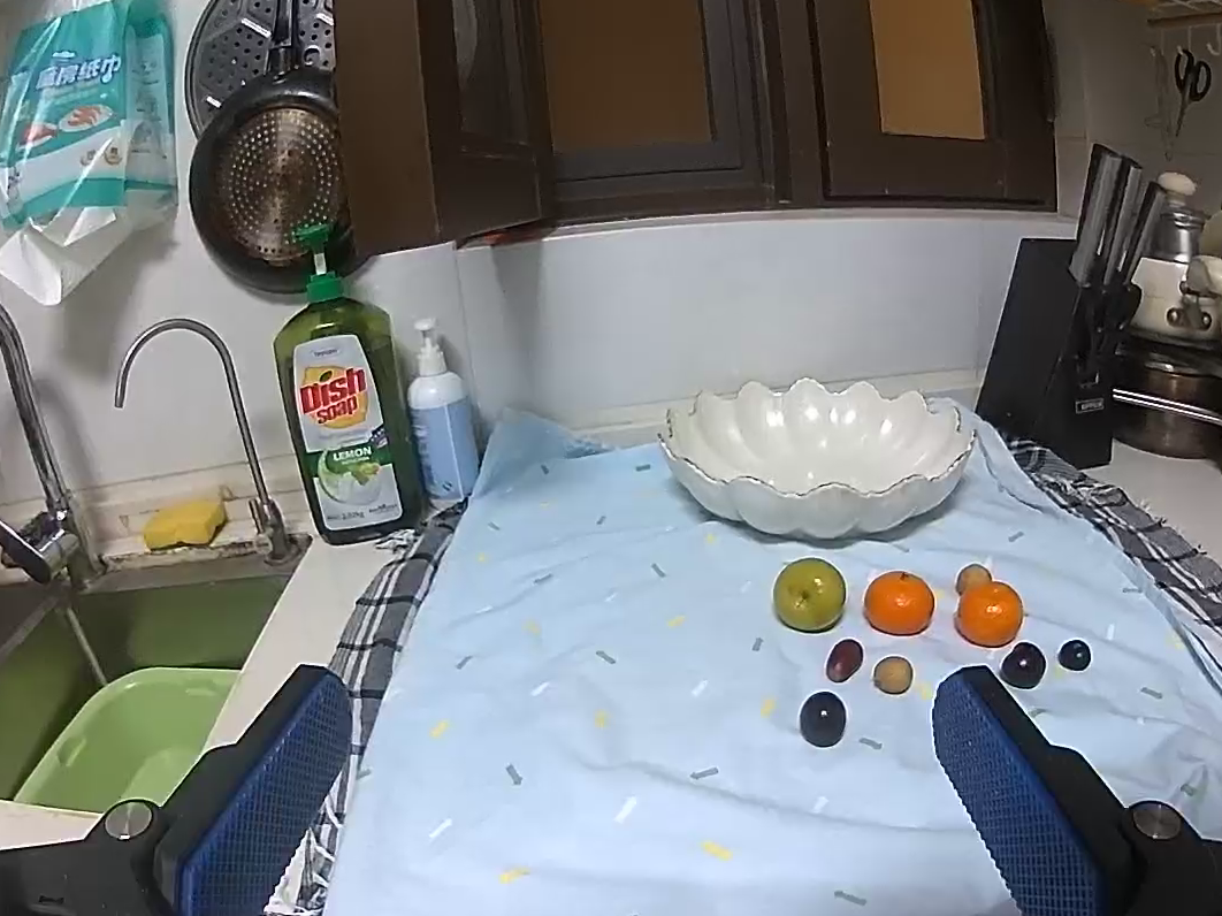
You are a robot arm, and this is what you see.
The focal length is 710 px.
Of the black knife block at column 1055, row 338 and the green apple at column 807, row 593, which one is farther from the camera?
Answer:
the black knife block
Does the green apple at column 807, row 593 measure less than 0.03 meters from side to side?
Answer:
no
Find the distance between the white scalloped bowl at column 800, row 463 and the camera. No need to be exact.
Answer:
roughly 69 centimeters
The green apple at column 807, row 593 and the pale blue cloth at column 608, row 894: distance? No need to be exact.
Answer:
roughly 23 centimeters
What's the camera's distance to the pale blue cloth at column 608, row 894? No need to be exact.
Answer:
roughly 27 centimeters
